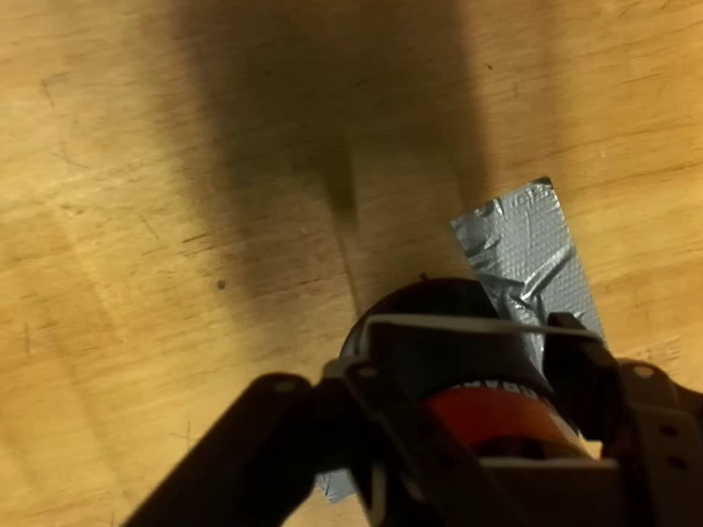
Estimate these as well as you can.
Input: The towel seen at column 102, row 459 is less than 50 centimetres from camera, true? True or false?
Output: Towel not found.
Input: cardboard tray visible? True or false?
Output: False.
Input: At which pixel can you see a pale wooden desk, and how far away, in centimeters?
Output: column 86, row 307, 24.2 centimetres
